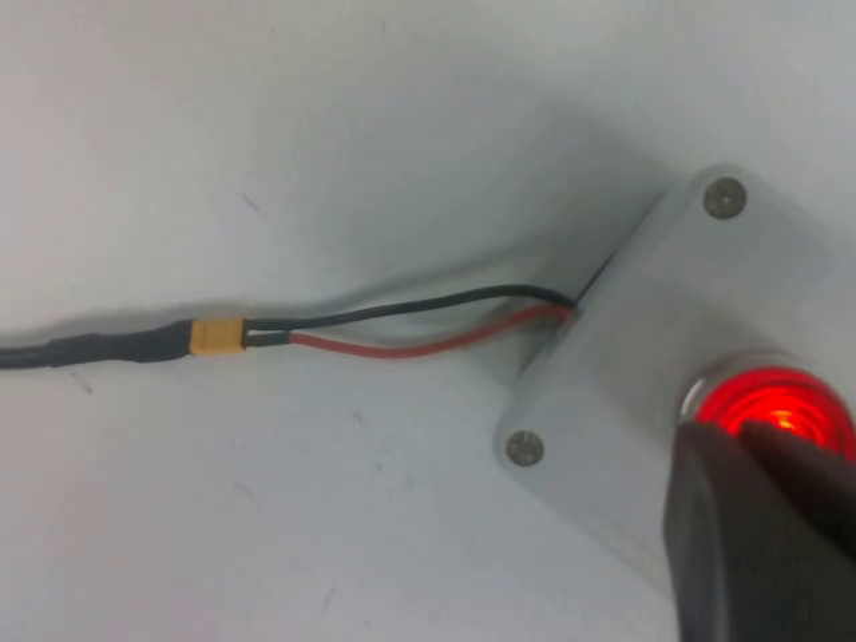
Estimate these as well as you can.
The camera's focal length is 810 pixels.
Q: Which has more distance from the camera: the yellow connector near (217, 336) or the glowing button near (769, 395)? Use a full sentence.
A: When the glowing button near (769, 395) and the yellow connector near (217, 336) are compared by camera distance, the farther is the yellow connector.
